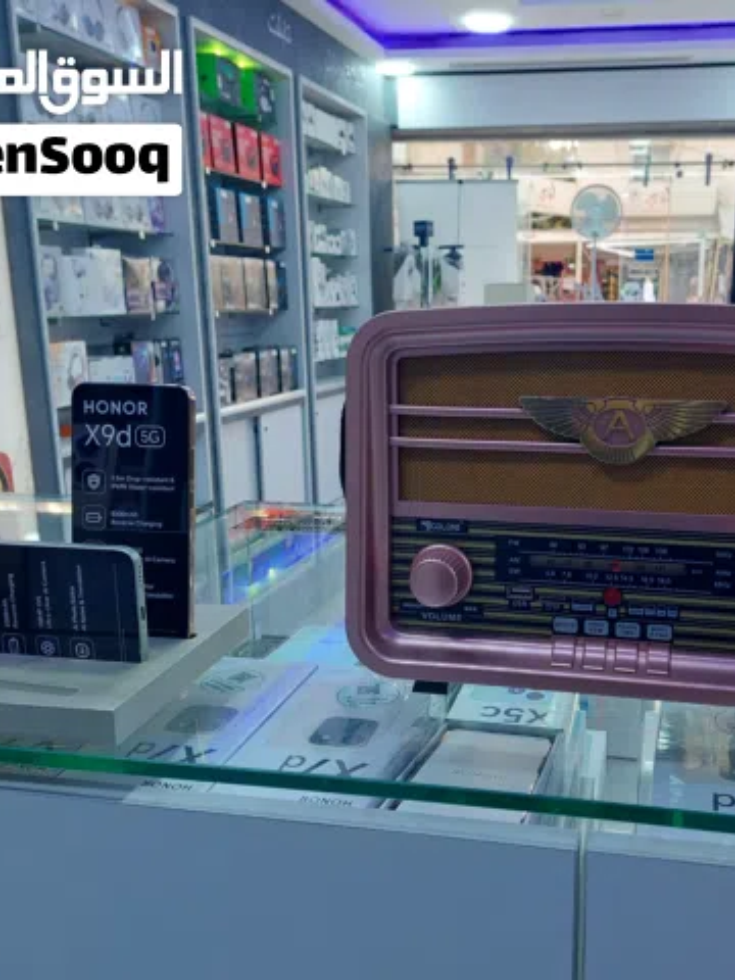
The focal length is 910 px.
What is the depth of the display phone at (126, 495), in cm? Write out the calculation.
Edge pixels: (151, 384), (151, 636)
Physical size across the line of sight ≈ 15.4 cm
Size in the image = 636 - 384 = 252 px
Depth = focal length · physical size / size in the image = 910 · 15.4 / 252 = 55.6 cm
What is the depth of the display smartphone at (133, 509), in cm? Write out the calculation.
Edge pixels: (150, 384), (150, 637)
Physical size across the line of sight ≈ 15.4 cm
Size in the image = 637 - 384 = 253 px
Depth = focal length · physical size / size in the image = 910 · 15.4 / 253 = 55.4 cm
